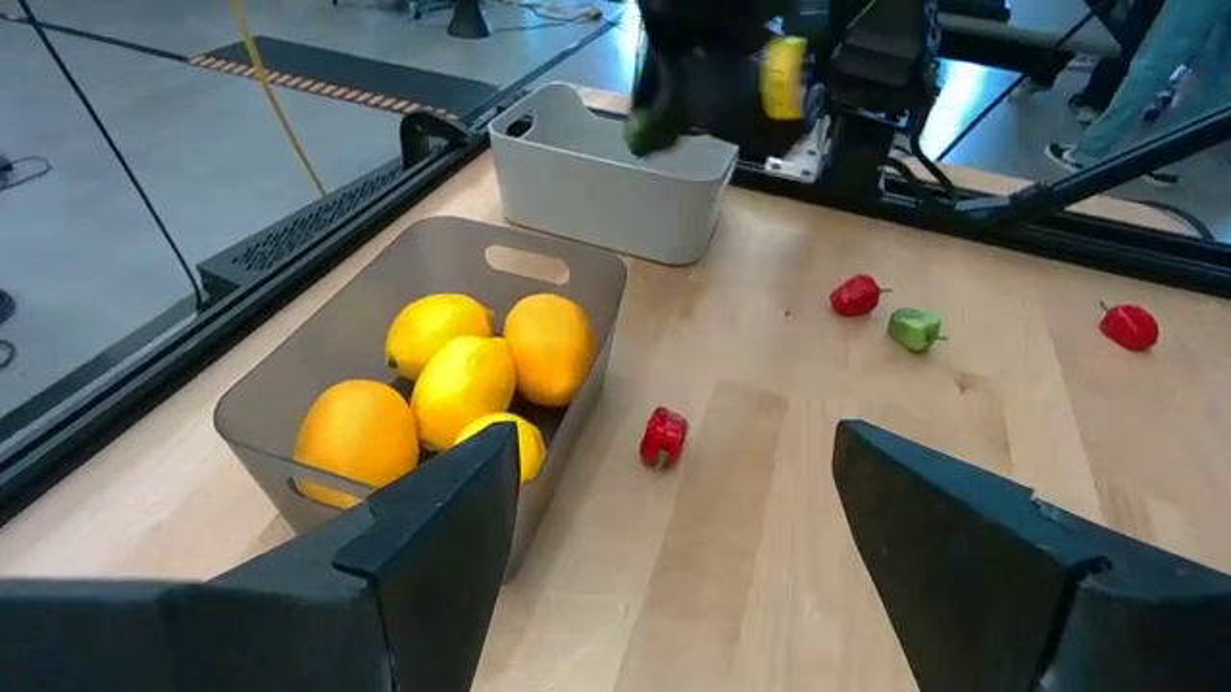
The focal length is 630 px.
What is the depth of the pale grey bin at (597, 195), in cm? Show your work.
Real span ~ 18.4 cm
Edges: (491, 137), (716, 212)
Apparent span = sqrt((716 - 491)**2 + (212 - 137)**2) = 237 px
Depth = focal length * real span / apparent span = 630 * 18.4 / 237 = 48.9 cm
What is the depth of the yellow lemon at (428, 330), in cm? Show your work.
Real span ~ 6.0 cm
Edges: (387, 355), (478, 302)
Apparent span = sqrt((478 - 387)**2 + (355 - 302)**2) = 105 px
Depth = focal length * real span / apparent span = 630 * 6.0 / 105 = 36.0 cm
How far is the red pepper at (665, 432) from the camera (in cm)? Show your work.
Real span ~ 3.2 cm
Edges: (654, 467), (672, 412)
Apparent span = sqrt((672 - 654)**2 + (467 - 412)**2) = 58 px
Depth = focal length * real span / apparent span = 630 * 3.2 / 58 = 34.8 cm
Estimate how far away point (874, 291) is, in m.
0.47
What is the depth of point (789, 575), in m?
0.31
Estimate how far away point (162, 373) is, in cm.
35.9
